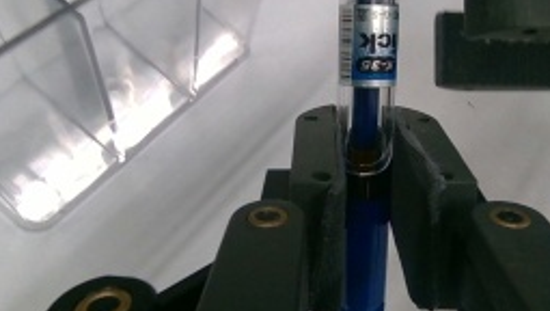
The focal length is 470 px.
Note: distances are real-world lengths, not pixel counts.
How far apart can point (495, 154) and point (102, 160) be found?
193 millimetres

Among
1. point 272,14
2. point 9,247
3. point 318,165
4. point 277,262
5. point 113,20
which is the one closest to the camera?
point 277,262

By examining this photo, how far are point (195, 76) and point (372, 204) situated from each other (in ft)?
0.409

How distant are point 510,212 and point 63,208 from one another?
0.172 metres

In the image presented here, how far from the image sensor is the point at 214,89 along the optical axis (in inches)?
8.94

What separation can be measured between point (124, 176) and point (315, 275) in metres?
0.140

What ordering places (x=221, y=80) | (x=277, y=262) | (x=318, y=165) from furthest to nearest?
1. (x=221, y=80)
2. (x=318, y=165)
3. (x=277, y=262)

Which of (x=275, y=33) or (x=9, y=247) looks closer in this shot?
(x=9, y=247)

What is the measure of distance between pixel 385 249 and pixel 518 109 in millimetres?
198

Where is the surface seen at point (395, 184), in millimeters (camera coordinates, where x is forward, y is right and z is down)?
(97, 26, 6)

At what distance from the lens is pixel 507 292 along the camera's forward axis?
0.058 m

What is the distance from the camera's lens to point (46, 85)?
0.126 m

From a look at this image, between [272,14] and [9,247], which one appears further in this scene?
[272,14]

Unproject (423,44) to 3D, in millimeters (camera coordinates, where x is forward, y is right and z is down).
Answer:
(263, 87, -65)

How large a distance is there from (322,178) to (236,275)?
2.8cm

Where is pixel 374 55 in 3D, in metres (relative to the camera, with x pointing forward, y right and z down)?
(0.093, 0.020, -0.020)

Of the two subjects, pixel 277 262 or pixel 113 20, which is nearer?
pixel 277 262

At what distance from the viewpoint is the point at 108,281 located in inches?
2.61

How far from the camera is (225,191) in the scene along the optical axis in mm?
209

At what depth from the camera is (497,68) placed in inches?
5.12

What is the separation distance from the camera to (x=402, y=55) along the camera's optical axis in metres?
0.257

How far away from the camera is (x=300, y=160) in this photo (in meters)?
0.090

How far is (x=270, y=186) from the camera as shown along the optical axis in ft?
0.304
